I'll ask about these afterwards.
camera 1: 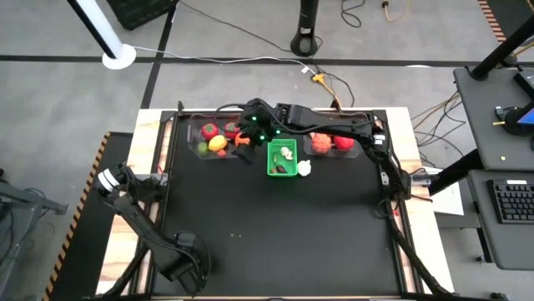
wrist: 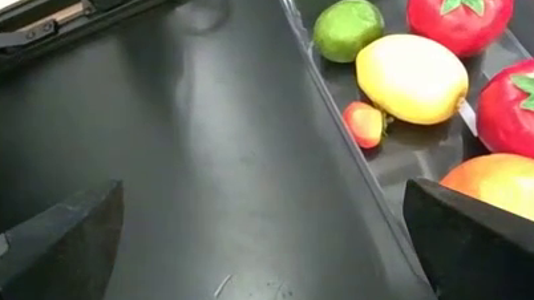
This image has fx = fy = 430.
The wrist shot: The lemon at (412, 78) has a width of 7 cm.
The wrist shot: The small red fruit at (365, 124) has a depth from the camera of 30 cm.
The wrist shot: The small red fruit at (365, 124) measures 3 cm across.
